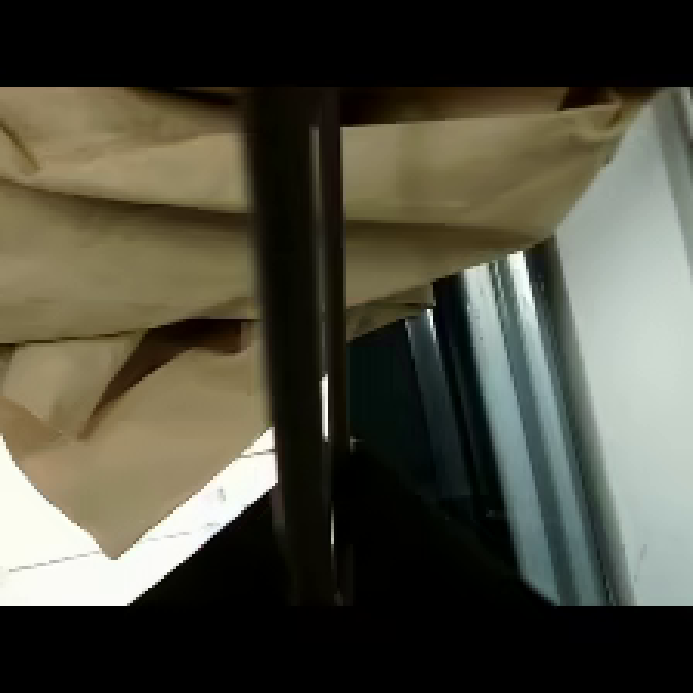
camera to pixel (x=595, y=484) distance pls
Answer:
roughly 0.303 m
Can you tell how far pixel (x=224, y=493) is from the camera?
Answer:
roughly 0.268 m
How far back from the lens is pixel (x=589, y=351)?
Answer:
roughly 0.305 m
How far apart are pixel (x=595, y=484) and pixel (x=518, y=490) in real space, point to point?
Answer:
roughly 0.033 m
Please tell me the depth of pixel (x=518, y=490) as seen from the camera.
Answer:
roughly 0.297 m
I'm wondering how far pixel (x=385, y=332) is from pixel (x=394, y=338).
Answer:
roughly 0.004 m
